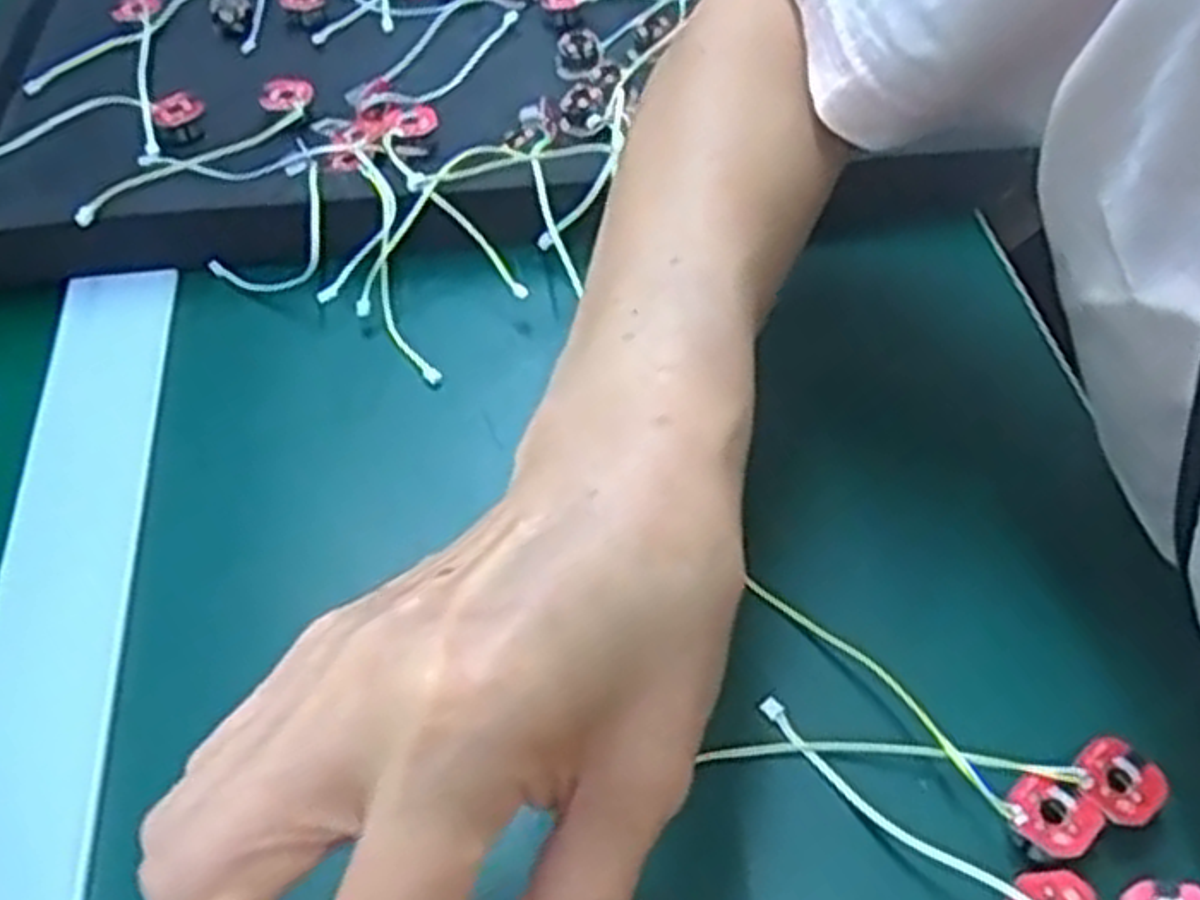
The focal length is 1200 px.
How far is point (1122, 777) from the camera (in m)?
0.281
